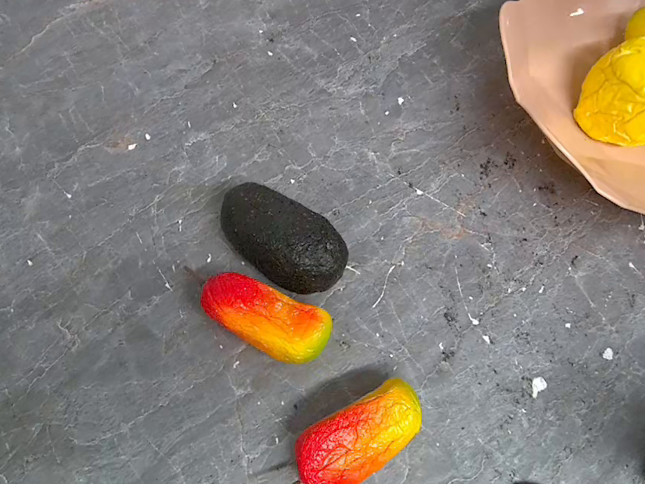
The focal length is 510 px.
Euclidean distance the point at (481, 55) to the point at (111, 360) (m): 0.37
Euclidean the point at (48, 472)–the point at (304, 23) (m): 0.38
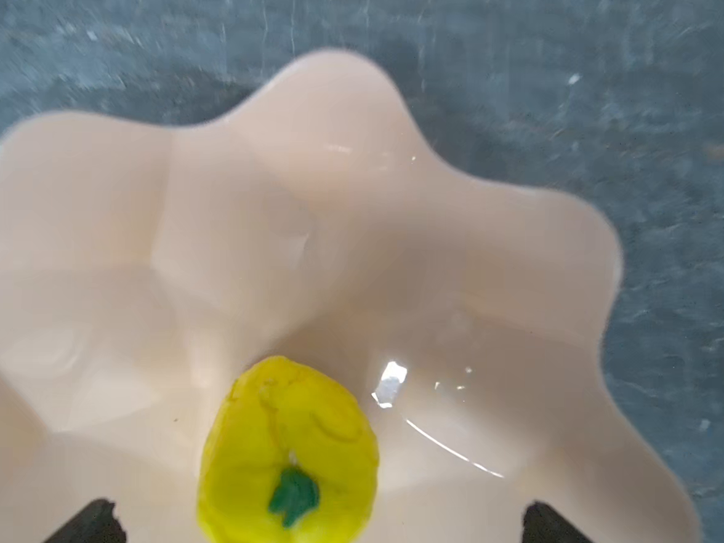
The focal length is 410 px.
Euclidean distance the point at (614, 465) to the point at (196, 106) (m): 0.21
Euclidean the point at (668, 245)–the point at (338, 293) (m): 0.17
